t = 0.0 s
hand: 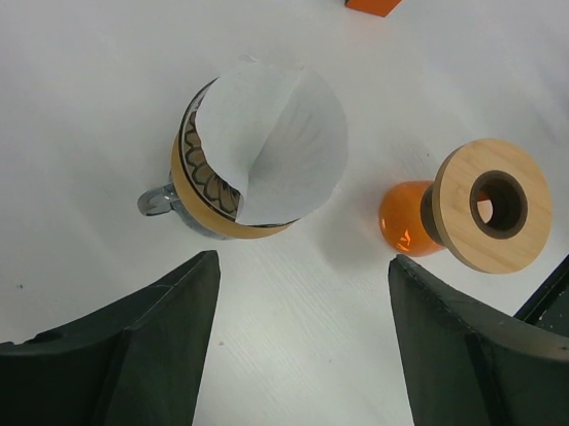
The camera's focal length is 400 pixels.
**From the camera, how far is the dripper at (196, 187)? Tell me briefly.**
Somewhere near 0.262 metres.

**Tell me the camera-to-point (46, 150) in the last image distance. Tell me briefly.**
About 0.388 metres from the camera.

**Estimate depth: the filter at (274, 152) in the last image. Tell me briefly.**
That's 0.320 metres.

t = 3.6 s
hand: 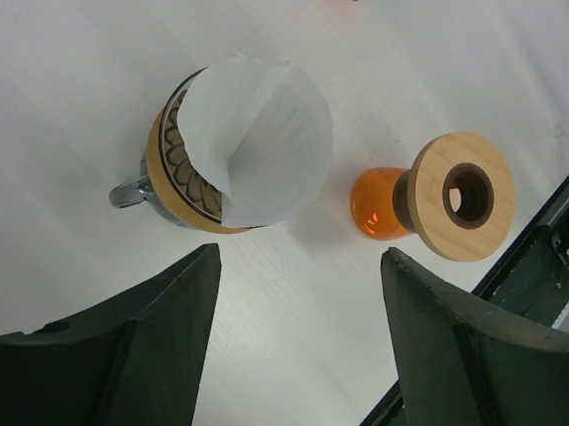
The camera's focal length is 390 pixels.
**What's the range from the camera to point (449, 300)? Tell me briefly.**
The camera is 0.091 metres from point (449, 300).

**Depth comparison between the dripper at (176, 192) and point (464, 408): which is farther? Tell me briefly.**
Looks like the dripper at (176, 192).

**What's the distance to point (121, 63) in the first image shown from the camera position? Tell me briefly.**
Point (121, 63) in the first image shown sits about 0.414 metres away.

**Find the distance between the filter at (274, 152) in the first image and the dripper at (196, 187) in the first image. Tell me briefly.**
I'd say 0.082 metres.

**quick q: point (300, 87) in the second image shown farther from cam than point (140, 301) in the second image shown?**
yep

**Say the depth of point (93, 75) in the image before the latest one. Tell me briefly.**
Close to 0.406 metres.

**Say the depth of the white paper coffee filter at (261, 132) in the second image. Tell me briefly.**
That's 0.294 metres.

